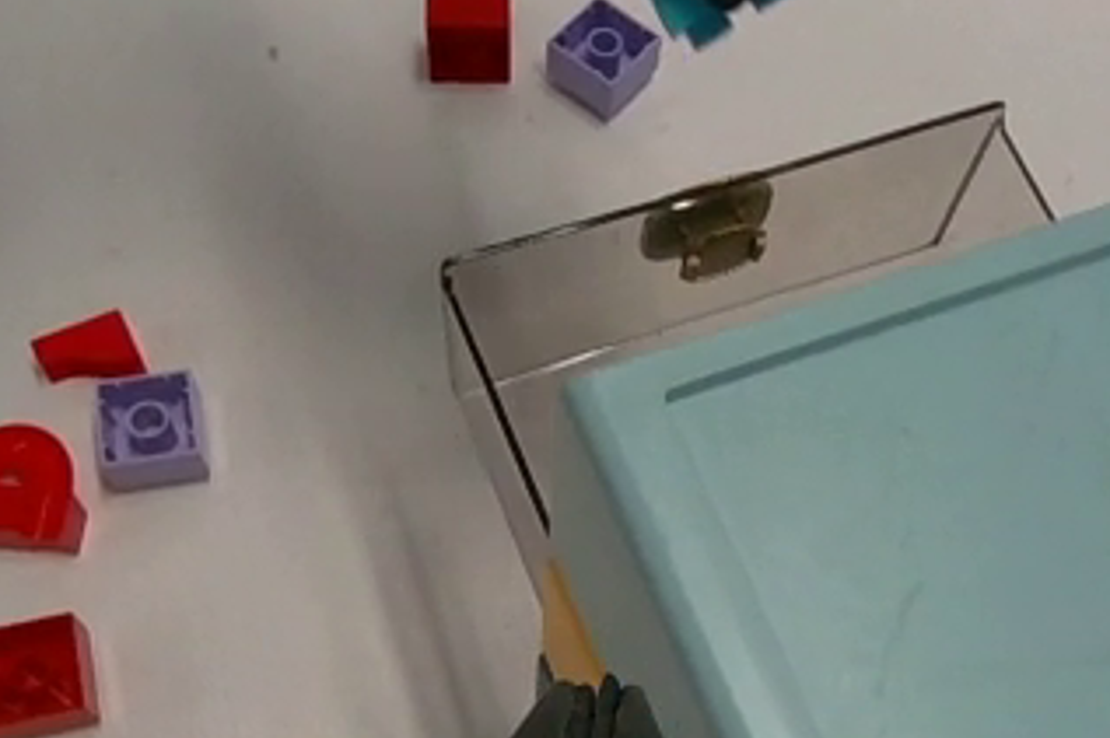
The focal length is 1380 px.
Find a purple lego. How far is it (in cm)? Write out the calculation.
Location: (604, 57)
Edge pixels: (568, 23), (637, 92)
Span in pixels = √((637 − 568)² + (92 − 23)²) = 98 px
Actual span ≈ 3.9 cm
Depth = focal length × actual span ÷ span in pixels = 1380 × 3.9 ÷ 98 = 54.9 cm
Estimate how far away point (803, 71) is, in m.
0.55
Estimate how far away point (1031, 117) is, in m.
0.56
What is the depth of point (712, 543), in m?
0.22
